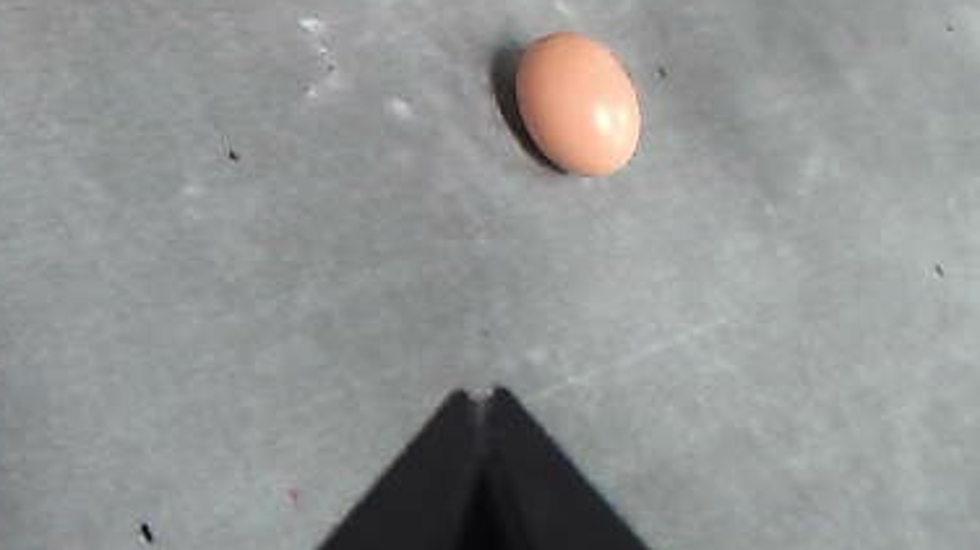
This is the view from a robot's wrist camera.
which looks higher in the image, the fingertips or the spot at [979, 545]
the fingertips
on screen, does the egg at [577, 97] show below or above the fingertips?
above
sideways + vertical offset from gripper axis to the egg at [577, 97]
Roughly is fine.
right 1 in, down 3 in
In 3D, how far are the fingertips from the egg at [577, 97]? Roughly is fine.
13 in
